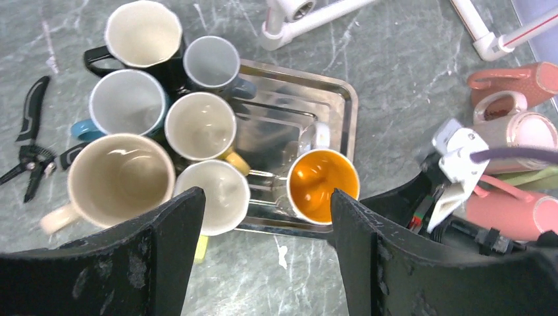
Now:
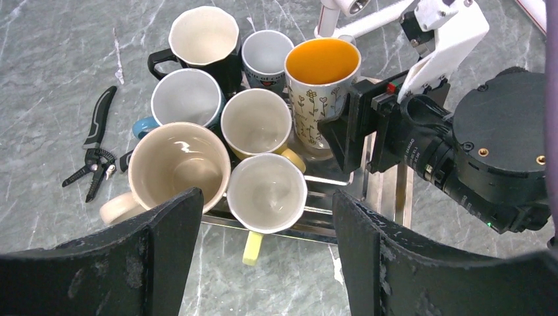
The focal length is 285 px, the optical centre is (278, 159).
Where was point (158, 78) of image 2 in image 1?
[97, 74]
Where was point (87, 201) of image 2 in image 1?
[26, 201]
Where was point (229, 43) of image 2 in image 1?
[172, 43]
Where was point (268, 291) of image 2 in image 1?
[218, 278]
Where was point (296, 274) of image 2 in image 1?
[244, 262]
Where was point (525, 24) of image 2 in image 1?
[458, 26]
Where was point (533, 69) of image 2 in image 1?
[460, 70]
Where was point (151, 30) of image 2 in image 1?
[85, 12]
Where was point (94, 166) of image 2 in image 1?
[30, 165]
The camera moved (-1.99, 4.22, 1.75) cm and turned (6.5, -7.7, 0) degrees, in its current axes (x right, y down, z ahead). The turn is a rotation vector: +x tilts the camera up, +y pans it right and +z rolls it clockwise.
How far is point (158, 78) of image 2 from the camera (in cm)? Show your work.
Same point in image 1: (97, 74)
Lens distortion: small
Corrected for the turn = (97, 74) rotated by (-6.5, 7.7, 0) degrees = (151, 113)
Shift in y = 113 − 78 = 35 px
Pixels from centre = 113 − 159 = -46 px
Depth = (focal length × move down − pixels from centre × move ahead) ÷ shift = (285 × 4.22 − (-46) × 1.75) ÷ 35 = (1202.7 − (-80.5)) ÷ 35 = 1283.2 ÷ 35 = 36.7 cm
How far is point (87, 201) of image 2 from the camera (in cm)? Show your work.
Same point in image 1: (26, 201)
Lens distortion: small
Corrected for the turn = (26, 201) rotated by (-6.5, 7.7, 0) degrees = (83, 229)
Shift in y = 229 − 201 = 28 px
Pixels from centre = 229 − 159 = 70 px
Depth = (focal length × move down − pixels from centre × move ahead) ÷ shift = (285 × 4.22 − 70 × 1.75) ÷ 28 = (1202.7 − 122.5) ÷ 28 = 1080.2 ÷ 28 = 38.6 cm
